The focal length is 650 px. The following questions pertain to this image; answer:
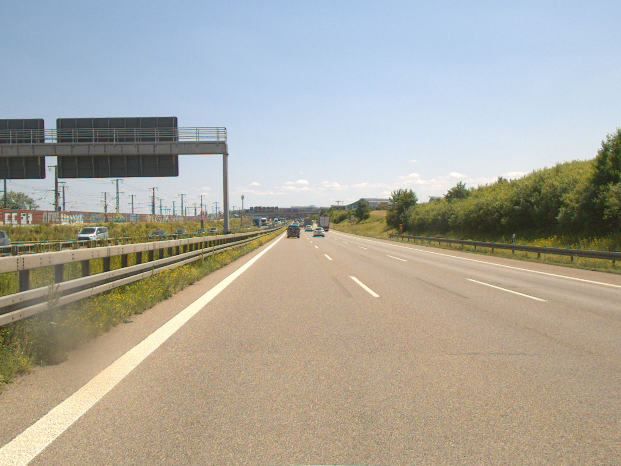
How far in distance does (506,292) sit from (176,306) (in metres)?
8.53

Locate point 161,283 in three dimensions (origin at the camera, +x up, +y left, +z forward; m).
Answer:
(-0.99, 3.06, 13.26)

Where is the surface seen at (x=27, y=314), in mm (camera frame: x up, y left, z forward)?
(-928, 3397, 7756)

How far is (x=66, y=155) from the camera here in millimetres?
47112

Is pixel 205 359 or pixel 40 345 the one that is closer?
pixel 40 345

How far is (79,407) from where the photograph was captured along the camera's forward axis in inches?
221

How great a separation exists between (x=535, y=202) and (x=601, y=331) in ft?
167

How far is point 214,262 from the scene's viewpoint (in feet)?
80.7

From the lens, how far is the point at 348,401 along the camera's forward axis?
5952 millimetres

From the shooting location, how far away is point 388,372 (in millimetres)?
7133

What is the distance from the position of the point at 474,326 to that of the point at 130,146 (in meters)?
40.7

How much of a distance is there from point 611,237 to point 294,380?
44639mm

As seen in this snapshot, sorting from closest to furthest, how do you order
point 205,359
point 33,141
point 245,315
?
point 205,359 → point 245,315 → point 33,141

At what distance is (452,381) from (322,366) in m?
1.49

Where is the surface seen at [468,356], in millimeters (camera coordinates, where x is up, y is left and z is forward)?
(-1459, -1957, 8062)

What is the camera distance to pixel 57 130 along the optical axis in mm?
48173

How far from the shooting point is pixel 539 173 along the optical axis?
198 feet

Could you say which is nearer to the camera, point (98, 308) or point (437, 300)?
point (98, 308)

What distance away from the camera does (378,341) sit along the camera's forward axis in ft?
29.6

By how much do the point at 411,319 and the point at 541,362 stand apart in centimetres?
372

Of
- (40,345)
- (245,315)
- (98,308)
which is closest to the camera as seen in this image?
(40,345)

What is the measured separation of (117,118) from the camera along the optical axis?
4834 cm

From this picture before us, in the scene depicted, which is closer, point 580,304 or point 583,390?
point 583,390
